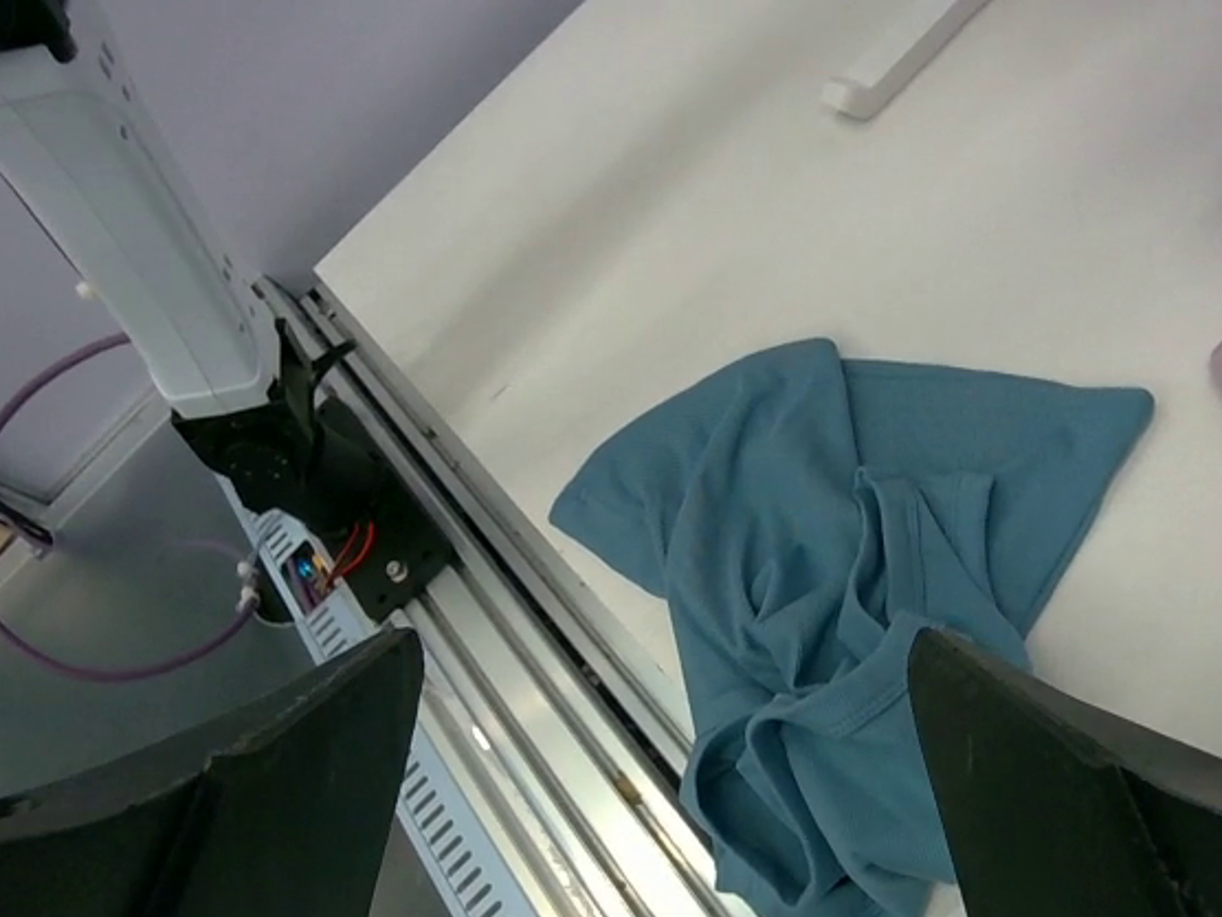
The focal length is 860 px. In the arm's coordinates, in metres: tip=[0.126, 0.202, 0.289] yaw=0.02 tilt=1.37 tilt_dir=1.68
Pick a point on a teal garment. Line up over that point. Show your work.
Teal garment: at (818, 506)
Spot straight below the gripper: (895, 831)
Gap right in the image ≈ -0.026 m
Gap up in the image ≈ 0.165 m
Image right, in the arm's axes = (cos(yaw), sin(yaw)) = (cos(0.02), sin(0.02)) = (1.000, 0.020)
Image up, in the arm's axes = (-sin(yaw), cos(yaw)) = (-0.020, 1.000)
Move = gap right · image right + gap up · image up = -0.026 · (1.000, 0.020) + 0.165 · (-0.020, 1.000) = (-0.029, 0.164) m
Goal = tip + move = (0.126, 0.202) + (-0.029, 0.164) = (0.097, 0.366) m
Distance to move = √((-0.029)² + 0.164²) = 0.167 m
Lined up before the move (within 0.02 m)? 0.167 ≥ 0.02, so no
